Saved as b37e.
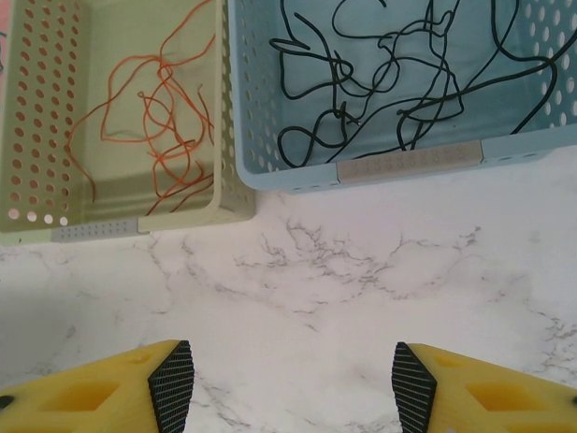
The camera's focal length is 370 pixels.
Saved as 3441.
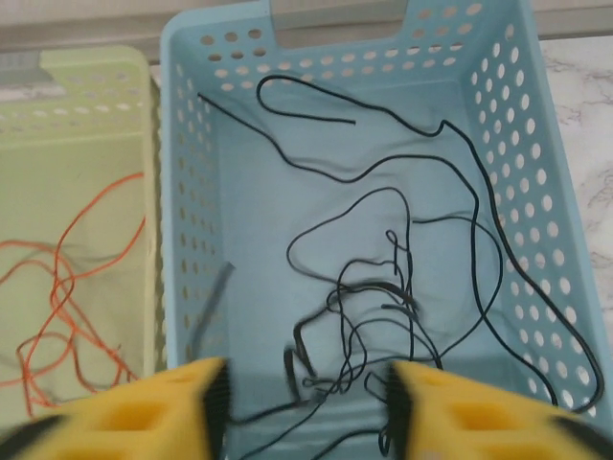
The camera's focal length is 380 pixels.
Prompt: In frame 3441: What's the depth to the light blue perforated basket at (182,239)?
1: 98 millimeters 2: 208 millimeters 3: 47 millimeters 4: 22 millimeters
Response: 2

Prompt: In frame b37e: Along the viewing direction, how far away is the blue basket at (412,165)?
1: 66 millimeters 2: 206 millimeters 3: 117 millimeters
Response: 2

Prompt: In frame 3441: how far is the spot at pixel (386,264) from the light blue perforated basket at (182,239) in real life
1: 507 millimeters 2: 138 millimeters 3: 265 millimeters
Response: 2

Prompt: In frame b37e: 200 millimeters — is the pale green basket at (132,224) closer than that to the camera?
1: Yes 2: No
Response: 2

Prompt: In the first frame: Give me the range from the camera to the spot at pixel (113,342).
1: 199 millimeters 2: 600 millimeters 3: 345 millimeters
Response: 3

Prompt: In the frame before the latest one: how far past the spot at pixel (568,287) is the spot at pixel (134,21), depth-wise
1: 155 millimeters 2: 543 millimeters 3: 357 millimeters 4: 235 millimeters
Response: 1

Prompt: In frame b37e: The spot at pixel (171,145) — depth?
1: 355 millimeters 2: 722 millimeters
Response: 1

